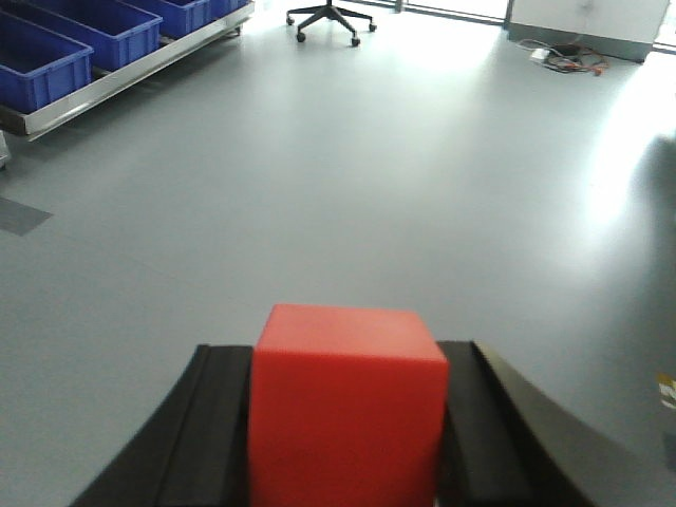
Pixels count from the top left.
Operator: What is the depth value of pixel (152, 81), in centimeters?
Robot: approximately 274.9cm
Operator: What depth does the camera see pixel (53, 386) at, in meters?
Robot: approximately 1.257m
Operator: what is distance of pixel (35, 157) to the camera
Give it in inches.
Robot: approximately 81.7in
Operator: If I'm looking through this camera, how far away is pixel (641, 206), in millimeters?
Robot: approximately 2058mm
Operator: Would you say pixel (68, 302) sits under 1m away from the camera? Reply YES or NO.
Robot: NO
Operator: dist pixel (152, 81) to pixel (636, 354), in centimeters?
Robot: approximately 248.6cm
